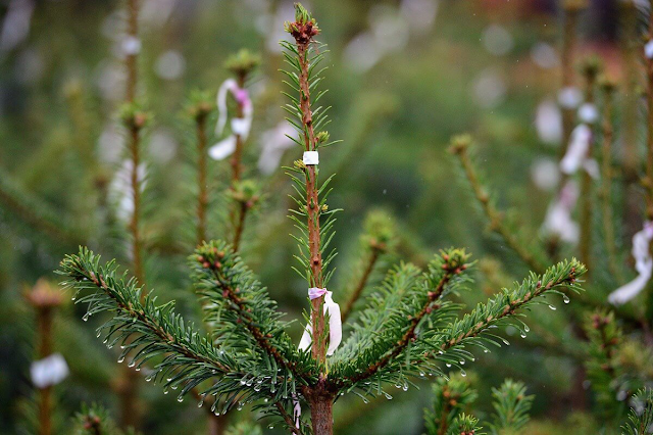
the curled ribbon located at (236, 122) observed depth: 0.83 m.
the curled ribbon located at (236, 122) - width: 0.03 m.
